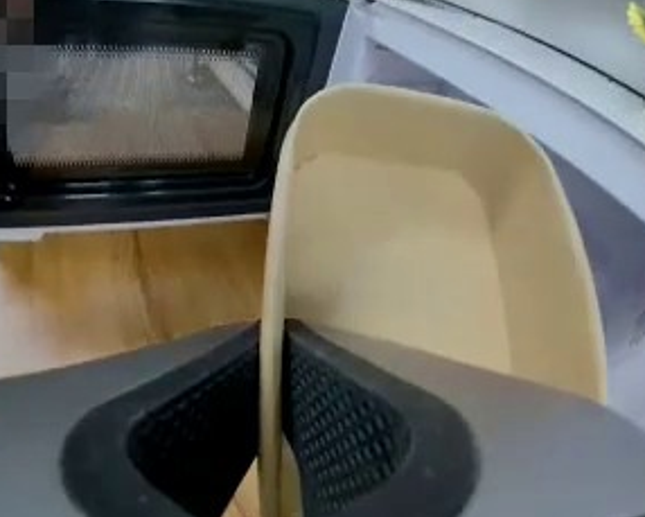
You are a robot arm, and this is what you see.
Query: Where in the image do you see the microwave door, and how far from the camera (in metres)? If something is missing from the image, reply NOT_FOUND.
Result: column 125, row 100, 0.21 metres
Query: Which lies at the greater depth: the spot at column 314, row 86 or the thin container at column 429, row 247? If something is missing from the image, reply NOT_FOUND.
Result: The spot at column 314, row 86.
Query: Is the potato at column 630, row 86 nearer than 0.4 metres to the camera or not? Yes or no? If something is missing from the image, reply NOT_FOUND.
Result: NOT_FOUND
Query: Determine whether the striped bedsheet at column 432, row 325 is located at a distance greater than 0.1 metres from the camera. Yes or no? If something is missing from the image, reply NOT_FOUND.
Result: NOT_FOUND
